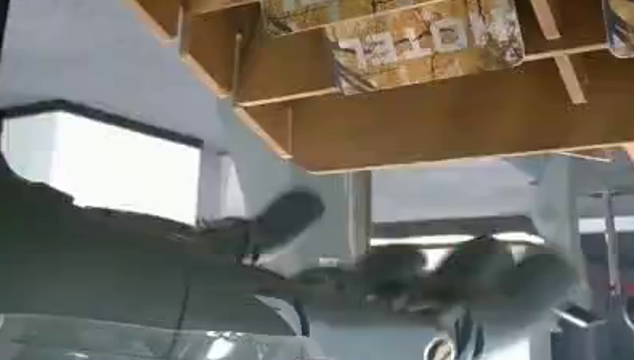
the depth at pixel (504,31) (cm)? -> 16.3 cm
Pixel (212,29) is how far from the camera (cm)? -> 20.5 cm
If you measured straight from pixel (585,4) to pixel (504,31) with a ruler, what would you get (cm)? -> 2.0 cm
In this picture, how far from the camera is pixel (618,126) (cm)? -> 17.3 cm
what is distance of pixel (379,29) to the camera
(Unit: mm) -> 178 mm
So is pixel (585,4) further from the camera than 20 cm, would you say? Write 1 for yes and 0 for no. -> 0
